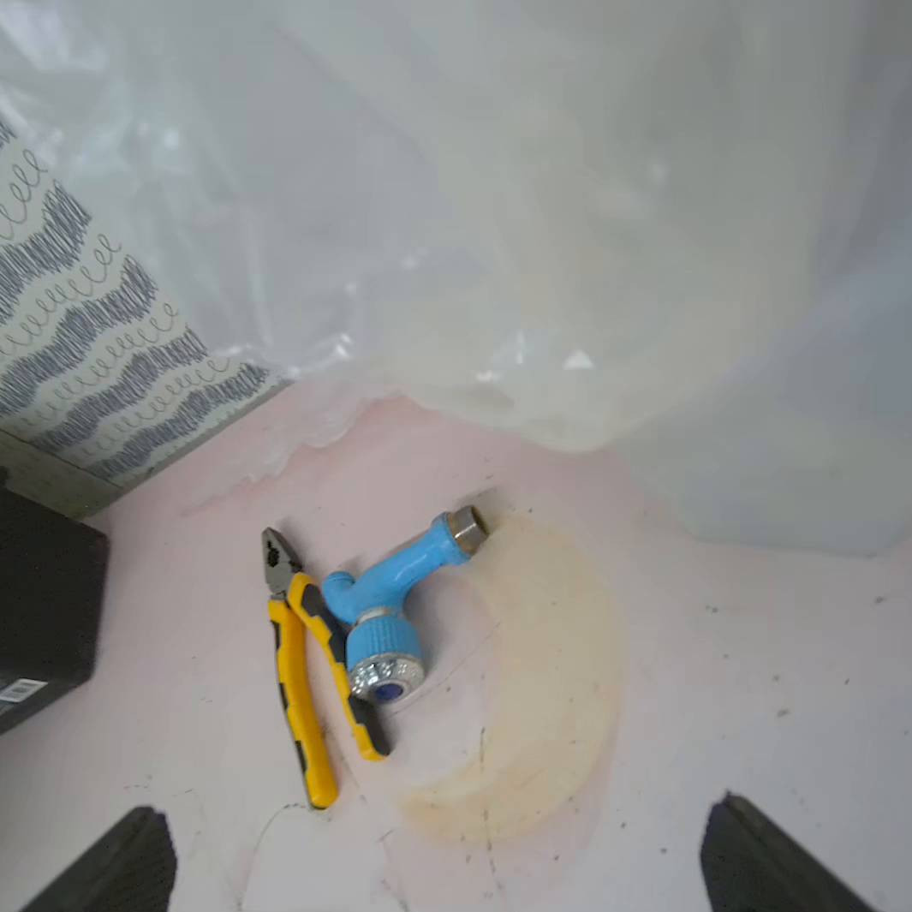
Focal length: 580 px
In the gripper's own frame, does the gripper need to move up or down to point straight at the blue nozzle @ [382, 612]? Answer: Down.
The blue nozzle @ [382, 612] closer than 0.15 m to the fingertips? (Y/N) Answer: N.
